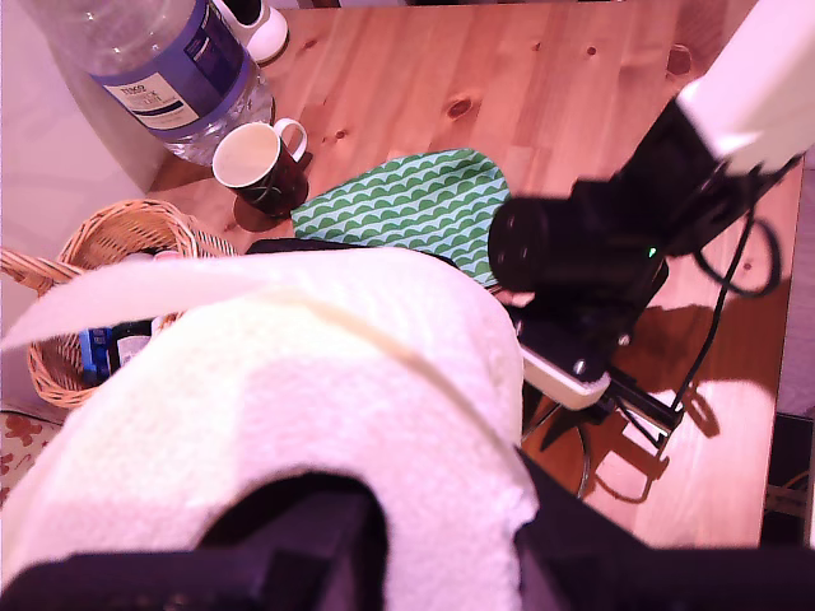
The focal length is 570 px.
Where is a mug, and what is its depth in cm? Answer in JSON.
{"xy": [252, 162], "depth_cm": 64.3}
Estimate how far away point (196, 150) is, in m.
0.701
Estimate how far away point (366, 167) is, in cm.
66.8
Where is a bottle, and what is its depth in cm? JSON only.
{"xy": [168, 57], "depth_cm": 58.5}
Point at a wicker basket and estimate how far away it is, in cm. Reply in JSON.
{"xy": [131, 225], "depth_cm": 62.4}
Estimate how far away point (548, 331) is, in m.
0.383
